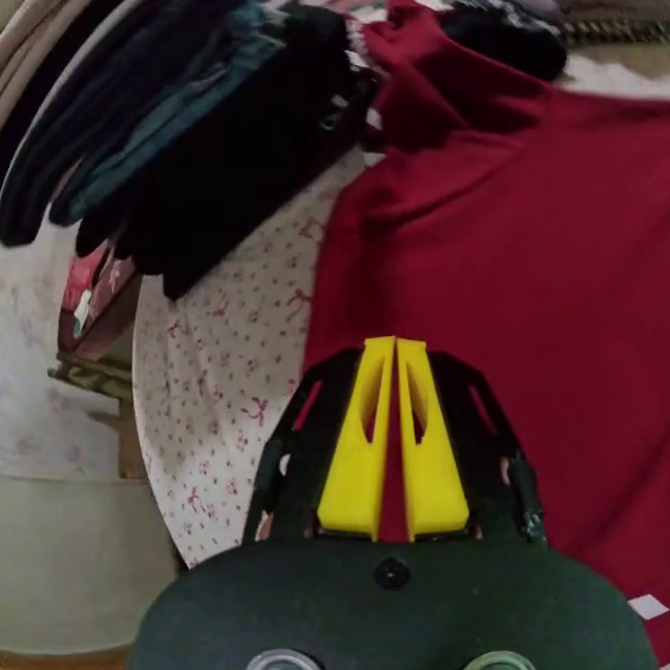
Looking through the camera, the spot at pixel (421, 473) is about 6.7 cm away.
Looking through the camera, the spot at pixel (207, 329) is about 34.3 cm away.
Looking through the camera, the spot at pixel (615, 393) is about 11.8 cm away.
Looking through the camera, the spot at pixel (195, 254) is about 34.7 cm away.
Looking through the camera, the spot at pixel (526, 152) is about 18.0 cm away.
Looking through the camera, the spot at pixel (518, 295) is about 16.7 cm away.
